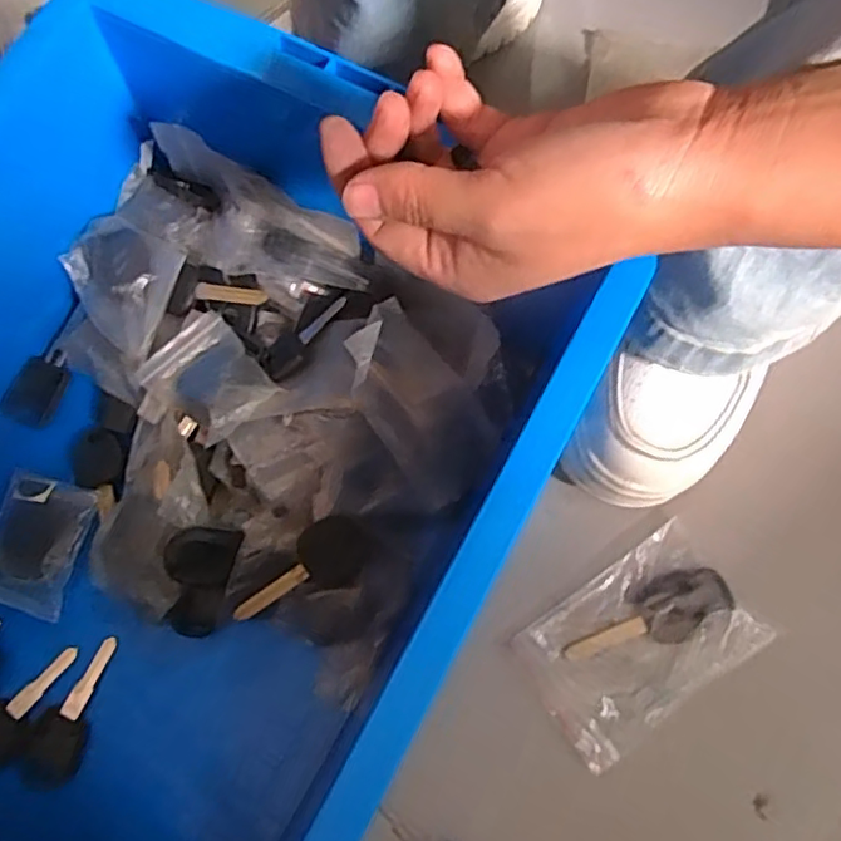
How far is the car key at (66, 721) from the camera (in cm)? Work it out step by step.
Edges: (106, 637), (59, 786)
Actual size ≈ 8.3 cm
Size in pixels = sqrt((106 - 59)^2 + (786 - 637)^2) = 156 px
Focal length ≈ 710 px
Distance = focal length * actual size / size in pixels = 710 * 8.3 / 156 = 37.8 cm
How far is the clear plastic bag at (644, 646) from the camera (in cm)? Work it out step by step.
Edges: (548, 713), (722, 576)
Actual size ≈ 11.8 cm
Size in pixels = sqrt((722 - 548)^2 + (713 - 576)^2) = 221 px
Distance = focal length * actual size / size in pixels = 710 * 11.8 / 221 = 37.9 cm
